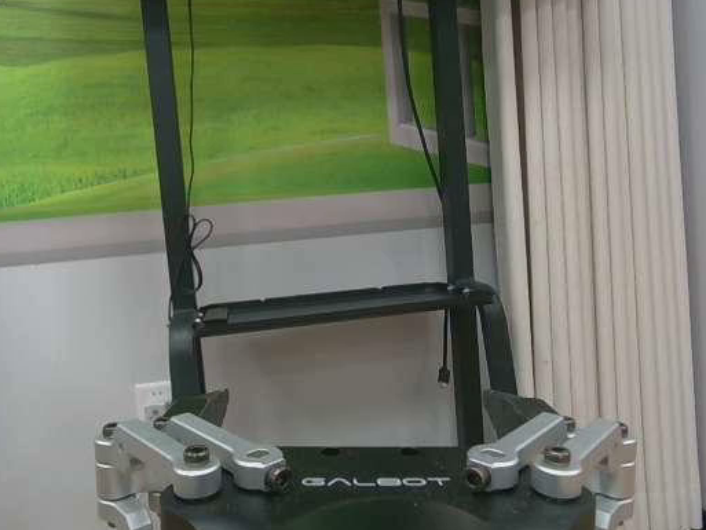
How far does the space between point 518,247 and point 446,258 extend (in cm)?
13.4

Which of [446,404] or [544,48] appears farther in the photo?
[446,404]

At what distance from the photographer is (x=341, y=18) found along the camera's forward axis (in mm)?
1075

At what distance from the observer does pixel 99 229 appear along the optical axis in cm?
101.6

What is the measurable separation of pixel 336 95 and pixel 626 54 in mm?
550

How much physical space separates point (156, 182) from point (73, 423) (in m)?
0.50

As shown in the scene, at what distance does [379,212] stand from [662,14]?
644mm

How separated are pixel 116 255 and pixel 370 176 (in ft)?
1.73

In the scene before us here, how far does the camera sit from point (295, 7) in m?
1.06

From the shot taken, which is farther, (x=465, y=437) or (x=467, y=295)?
(x=465, y=437)

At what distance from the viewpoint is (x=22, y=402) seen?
1009 millimetres

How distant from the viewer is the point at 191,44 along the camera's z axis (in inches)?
40.33

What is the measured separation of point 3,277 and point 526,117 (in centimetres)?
102.6

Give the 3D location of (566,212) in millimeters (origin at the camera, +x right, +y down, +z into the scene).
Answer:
(401, -97, 1030)

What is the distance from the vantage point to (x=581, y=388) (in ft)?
3.46

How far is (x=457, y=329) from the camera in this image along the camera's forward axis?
1046 millimetres

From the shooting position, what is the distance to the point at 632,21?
3.369 ft

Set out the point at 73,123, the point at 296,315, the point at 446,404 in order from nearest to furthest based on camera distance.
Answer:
1. the point at 296,315
2. the point at 73,123
3. the point at 446,404

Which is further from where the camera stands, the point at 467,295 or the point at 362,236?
the point at 362,236

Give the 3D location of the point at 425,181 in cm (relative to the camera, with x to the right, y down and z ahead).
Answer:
(15.1, -17.3, 112.8)

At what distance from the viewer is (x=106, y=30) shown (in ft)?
3.27

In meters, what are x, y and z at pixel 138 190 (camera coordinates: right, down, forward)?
(-0.414, -0.143, 1.025)

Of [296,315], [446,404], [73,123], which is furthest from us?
[446,404]
